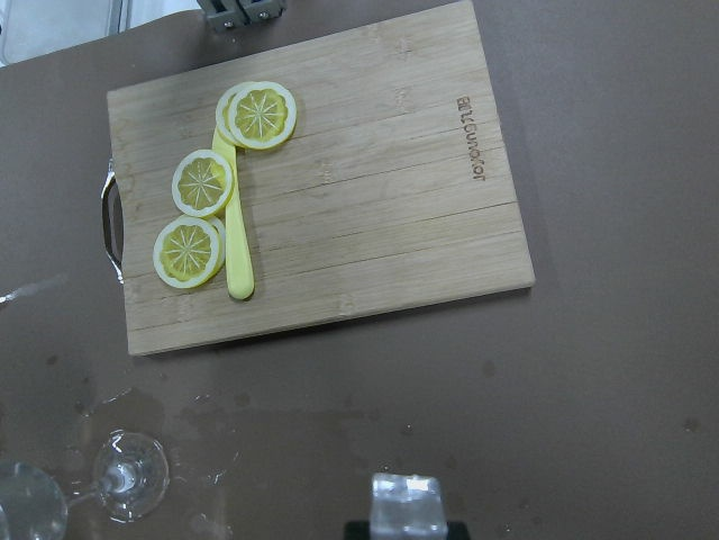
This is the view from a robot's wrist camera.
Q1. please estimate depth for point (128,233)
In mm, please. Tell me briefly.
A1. Relative to the camera, point (128,233) sits at a depth of 444 mm.

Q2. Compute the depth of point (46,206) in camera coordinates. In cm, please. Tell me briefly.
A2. The estimated depth of point (46,206) from the camera is 48.1 cm.

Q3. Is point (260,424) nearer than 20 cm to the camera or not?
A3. no

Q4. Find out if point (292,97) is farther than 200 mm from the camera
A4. yes

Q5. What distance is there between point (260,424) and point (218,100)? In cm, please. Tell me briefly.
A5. As the crow flies, point (260,424) to point (218,100) is 27.5 cm.

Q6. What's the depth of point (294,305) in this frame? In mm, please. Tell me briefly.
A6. The distance from the camera to point (294,305) is 410 mm.

